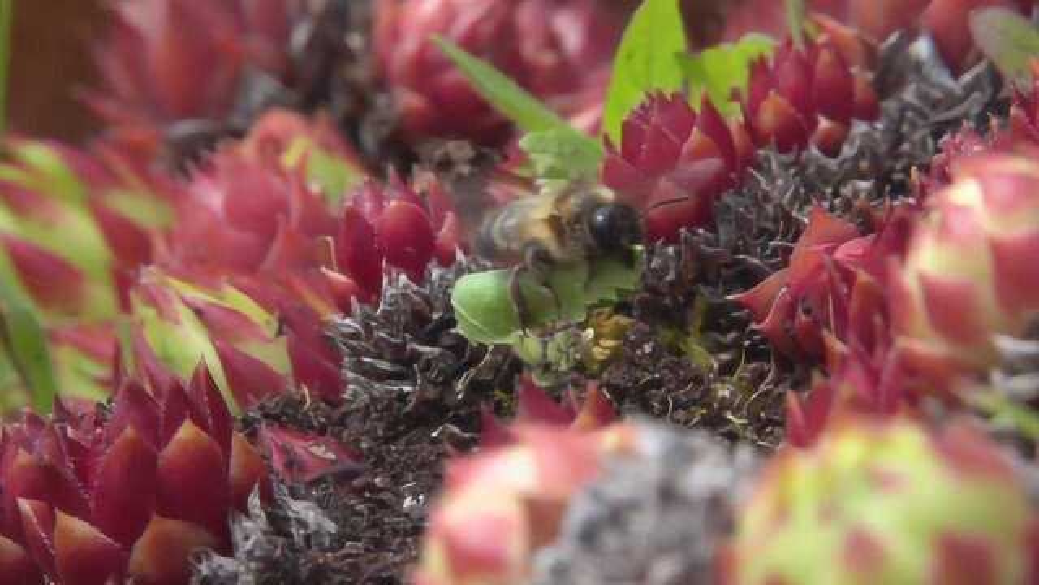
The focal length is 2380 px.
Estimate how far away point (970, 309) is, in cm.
14.1
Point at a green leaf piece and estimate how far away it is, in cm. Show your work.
Pixel: (541, 299)
Opposite edges: (456, 316), (637, 275)
Size in the image = sqrt((637 - 456)^2 + (316 - 275)^2) = 186 px
True size: about 1.4 cm
Distance from the camera = focal length * true size / size in the image = 2380 * 1.4 / 186 = 17.9 cm
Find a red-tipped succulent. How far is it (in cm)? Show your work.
Pixel: (820, 291)
Opposite edges: (775, 346), (866, 236)
Size in the image = sqrt((866 - 775)^2 + (346 - 236)^2) = 143 px
True size: about 1.0 cm
Distance from the camera = focal length * true size / size in the image = 2380 * 1.0 / 143 = 16.6 cm
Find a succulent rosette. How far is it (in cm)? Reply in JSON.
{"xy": [676, 163], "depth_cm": 18.2}
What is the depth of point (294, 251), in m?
0.206
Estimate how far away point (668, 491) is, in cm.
12.9
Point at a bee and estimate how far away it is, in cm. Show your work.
Pixel: (557, 233)
Opposite edges: (479, 254), (638, 213)
Size in the image = sqrt((638 - 479)^2 + (254 - 213)^2) = 164 px
True size: about 1.2 cm
Distance from the camera = focal length * true size / size in the image = 2380 * 1.2 / 164 = 17.4 cm
